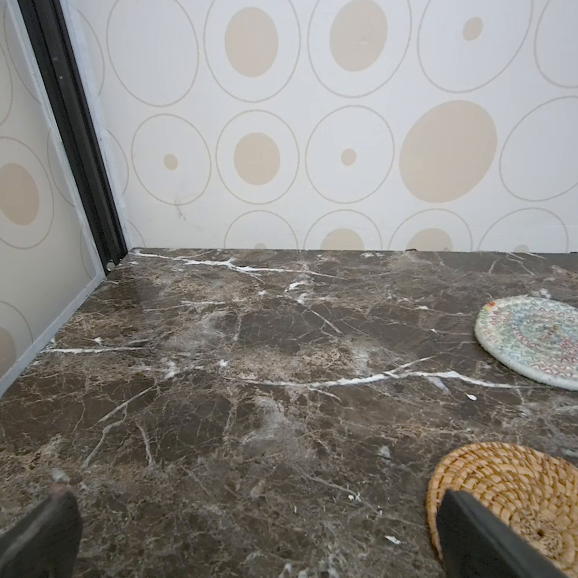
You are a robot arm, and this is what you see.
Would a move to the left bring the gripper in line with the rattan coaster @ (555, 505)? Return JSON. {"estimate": false}
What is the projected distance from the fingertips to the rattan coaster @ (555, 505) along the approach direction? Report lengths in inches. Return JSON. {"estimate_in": 2.6}
